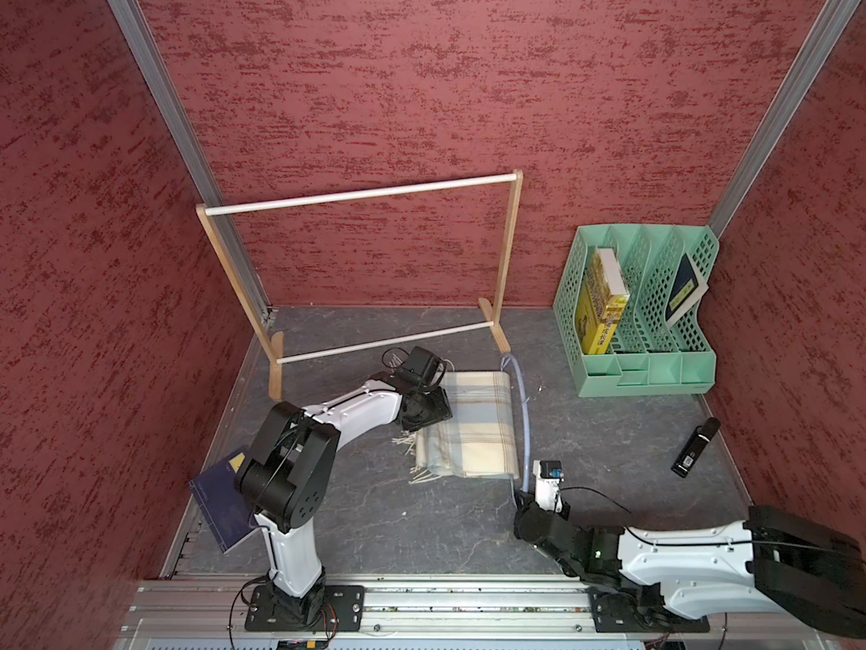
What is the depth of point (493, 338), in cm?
116.1
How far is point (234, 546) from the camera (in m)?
0.813
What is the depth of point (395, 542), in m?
0.830
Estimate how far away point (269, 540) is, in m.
0.556
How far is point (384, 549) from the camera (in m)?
0.822
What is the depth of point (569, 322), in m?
1.119
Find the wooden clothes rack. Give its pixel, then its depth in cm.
(278, 361), 108.2 cm
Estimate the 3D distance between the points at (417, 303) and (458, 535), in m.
0.675
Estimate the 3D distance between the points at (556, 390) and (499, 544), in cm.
40.2
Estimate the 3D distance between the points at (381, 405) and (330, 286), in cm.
68.2
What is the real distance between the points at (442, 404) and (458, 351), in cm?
30.5
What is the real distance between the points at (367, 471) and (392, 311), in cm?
48.6
